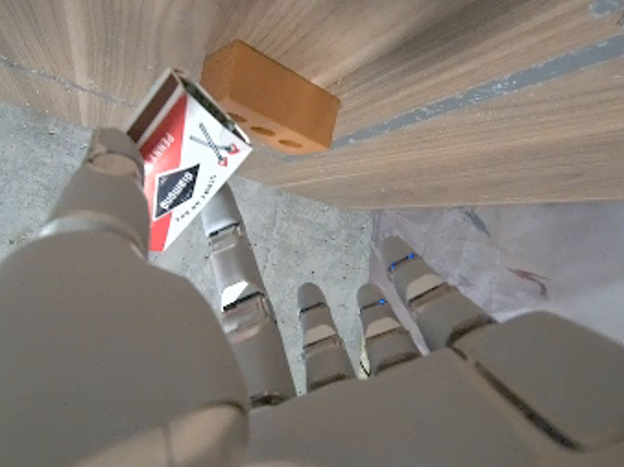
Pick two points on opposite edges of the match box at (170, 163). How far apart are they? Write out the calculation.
Real span ≈ 3.2 cm
Endpoints: (130, 129), (209, 196)
Span in the image = √((209 − 130)² + (196 − 129)²) = 104 px
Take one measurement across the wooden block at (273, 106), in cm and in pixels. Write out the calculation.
Real span ≈ 10.9 cm
Endpoints: (203, 65), (330, 140)
Span in the image = √((330 − 203)² + (140 − 65)²) = 147 px
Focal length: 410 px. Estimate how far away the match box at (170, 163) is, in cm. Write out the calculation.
Distance = focal length × real span / span in the image = 410 × 3.2 / 104 = 12.6 cm
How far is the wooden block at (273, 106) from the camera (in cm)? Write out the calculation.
Distance = focal length × real span / span in the image = 410 × 10.9 / 147 = 30.4 cm
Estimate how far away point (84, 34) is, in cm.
32.3
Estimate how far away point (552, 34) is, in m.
0.20
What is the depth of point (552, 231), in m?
0.47
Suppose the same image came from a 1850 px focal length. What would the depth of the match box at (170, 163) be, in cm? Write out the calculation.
Distance = focal length × real span / span in the image = 1850 × 3.2 / 104 = 56.9 cm
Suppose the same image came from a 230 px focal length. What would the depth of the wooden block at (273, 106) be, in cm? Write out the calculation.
Distance = focal length × real span / span in the image = 230 × 10.9 / 147 = 17.1 cm
